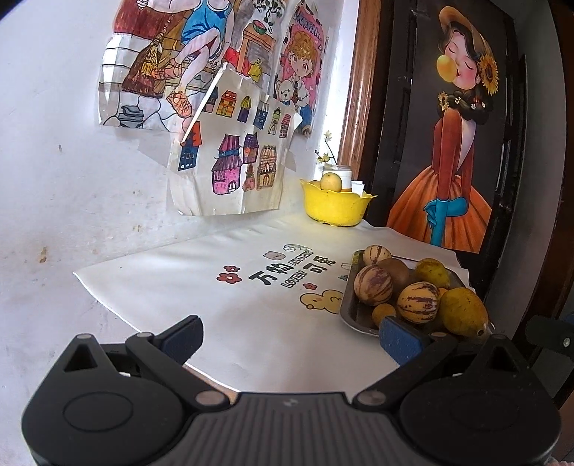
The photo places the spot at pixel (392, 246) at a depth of 62.9 centimetres.
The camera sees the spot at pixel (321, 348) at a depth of 22.5 centimetres.
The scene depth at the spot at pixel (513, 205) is 124.7 centimetres.
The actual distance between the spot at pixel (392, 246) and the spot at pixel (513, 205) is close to 129.3 centimetres.
